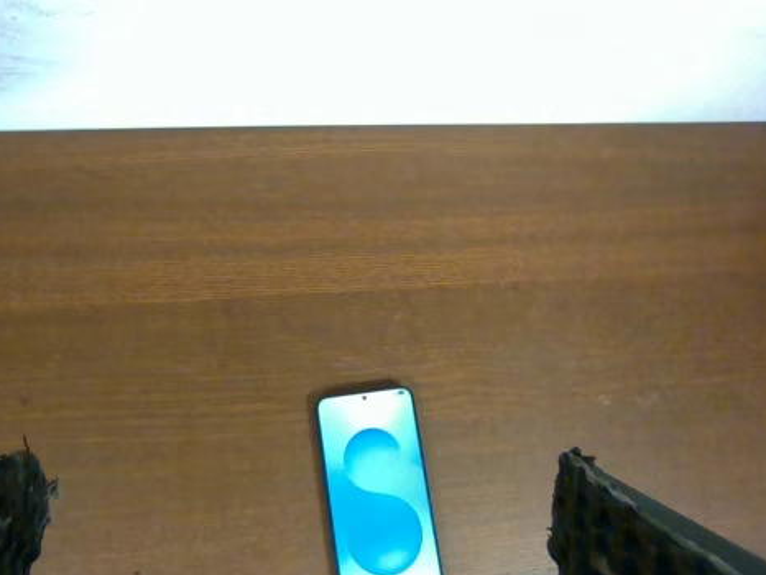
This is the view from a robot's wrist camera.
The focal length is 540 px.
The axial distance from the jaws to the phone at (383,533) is 20.0 cm.
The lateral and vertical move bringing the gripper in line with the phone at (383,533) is 5.3 cm right and 25.1 cm down.
